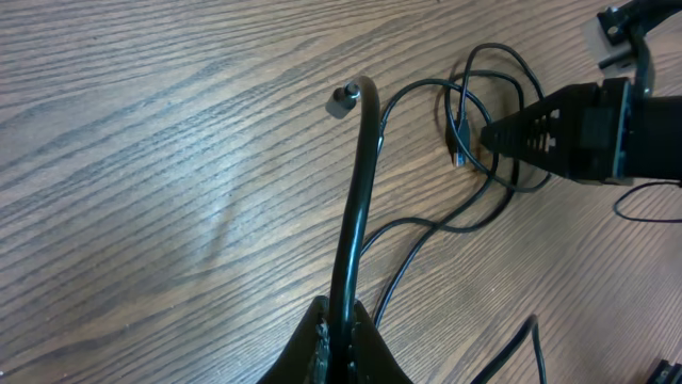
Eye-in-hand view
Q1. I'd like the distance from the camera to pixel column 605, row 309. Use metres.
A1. 0.395 m, roughly.

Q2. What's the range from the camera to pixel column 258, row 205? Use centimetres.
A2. Roughly 23.5 cm from the viewpoint.

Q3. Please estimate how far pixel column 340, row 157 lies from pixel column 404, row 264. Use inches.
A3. ~3.9 in

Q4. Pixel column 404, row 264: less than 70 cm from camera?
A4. yes

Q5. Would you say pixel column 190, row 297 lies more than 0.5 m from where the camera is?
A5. no

